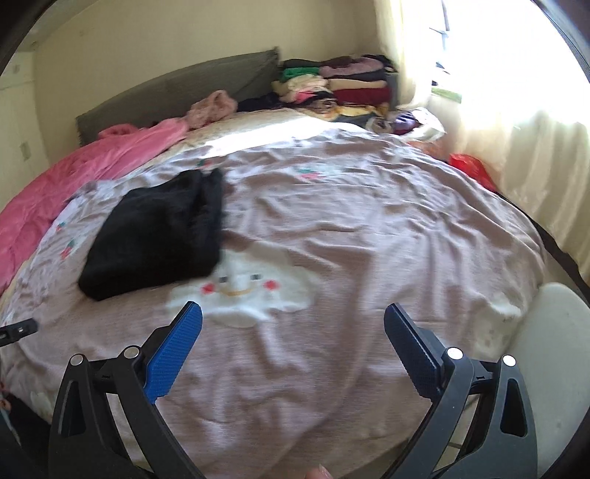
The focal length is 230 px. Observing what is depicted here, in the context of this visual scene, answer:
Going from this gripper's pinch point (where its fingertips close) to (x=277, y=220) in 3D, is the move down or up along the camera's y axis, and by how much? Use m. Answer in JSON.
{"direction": "up", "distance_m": 0.063}

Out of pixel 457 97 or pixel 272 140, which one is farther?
pixel 457 97

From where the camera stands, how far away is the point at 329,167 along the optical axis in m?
0.427

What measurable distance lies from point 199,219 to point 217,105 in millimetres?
1679

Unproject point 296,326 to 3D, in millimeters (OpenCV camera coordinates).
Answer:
(3, 68, 175)

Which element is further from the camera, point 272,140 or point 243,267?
point 272,140

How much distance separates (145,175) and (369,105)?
5.542 feet

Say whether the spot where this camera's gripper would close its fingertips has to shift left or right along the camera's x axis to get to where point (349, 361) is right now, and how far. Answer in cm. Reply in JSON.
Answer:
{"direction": "right", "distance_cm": 4.0}

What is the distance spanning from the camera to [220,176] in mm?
347

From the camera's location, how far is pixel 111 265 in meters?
0.192

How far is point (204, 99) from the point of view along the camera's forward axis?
4.840ft

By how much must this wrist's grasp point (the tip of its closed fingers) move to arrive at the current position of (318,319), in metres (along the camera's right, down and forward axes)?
(0.020, 0.026, 0.047)

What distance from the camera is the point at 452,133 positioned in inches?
47.02

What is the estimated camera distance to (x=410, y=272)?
0.635 ft

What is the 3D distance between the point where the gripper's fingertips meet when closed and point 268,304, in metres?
0.071

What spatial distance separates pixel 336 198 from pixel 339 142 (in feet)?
0.842

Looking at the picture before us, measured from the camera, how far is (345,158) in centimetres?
45.2

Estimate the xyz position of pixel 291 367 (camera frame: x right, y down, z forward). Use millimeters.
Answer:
(-1, 94, 151)

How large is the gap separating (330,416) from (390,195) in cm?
30.3

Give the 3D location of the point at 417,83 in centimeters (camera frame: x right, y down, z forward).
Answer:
(92.6, -118.6, 118.9)

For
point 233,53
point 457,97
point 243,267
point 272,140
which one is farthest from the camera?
point 233,53

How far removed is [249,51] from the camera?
5.375 feet

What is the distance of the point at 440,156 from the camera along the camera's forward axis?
1266 mm

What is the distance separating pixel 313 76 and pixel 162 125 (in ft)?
3.909

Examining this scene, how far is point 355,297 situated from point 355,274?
24 mm

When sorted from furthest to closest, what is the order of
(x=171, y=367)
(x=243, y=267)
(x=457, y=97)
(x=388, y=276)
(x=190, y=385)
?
(x=457, y=97) → (x=243, y=267) → (x=388, y=276) → (x=190, y=385) → (x=171, y=367)
